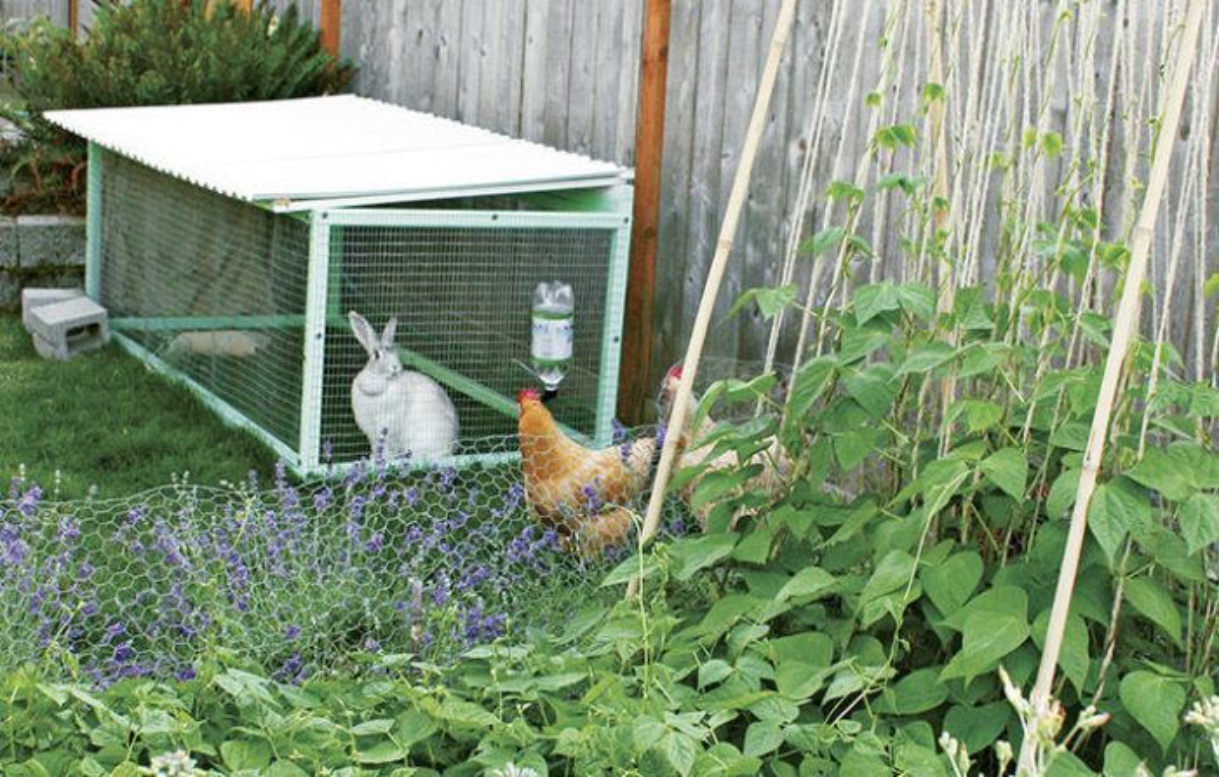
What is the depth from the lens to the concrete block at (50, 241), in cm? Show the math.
Opposite edges: (16, 241), (85, 241)
Real size across the line of sight ≈ 35.2 cm
Size in pixels = 85 − 16 = 69 px
Focal length ≈ 1380 px
Depth = focal length × real size / size in pixels = 1380 × 35.2 / 69 = 704.0 cm
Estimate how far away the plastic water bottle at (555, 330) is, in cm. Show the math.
Opposite edges: (554, 280), (551, 395)
Real size across the line of sight ≈ 37.9 cm
Size in pixels = √((554 − 551)² + (395 − 280)²) = 115 px
Depth = focal length × real size / size in pixels = 1380 × 37.9 / 115 = 454.8 cm
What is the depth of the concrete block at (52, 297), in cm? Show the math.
Opposite edges: (24, 328), (81, 290)
Real size across the line of sight ≈ 31.8 cm
Size in pixels = √((81 − 24)² + (328 − 290)²) = 69 px
Depth = focal length × real size / size in pixels = 1380 × 31.8 / 69 = 636.0 cm
